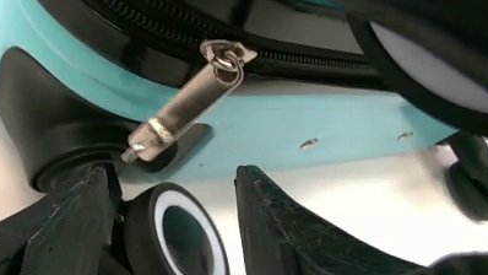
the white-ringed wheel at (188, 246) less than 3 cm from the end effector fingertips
No.
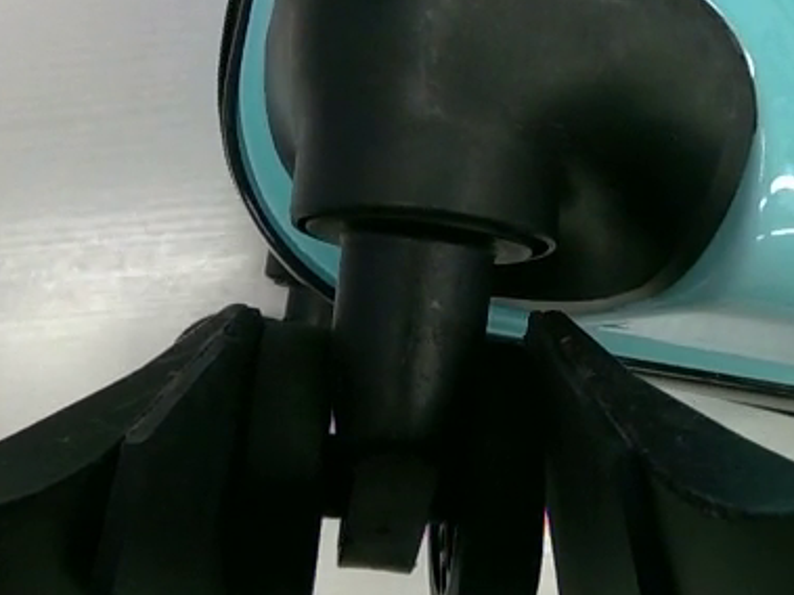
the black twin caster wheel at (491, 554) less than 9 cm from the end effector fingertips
Yes.
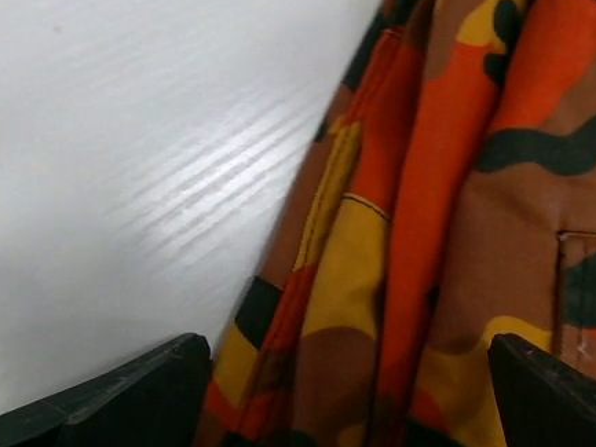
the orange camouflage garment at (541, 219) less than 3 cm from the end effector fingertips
No.
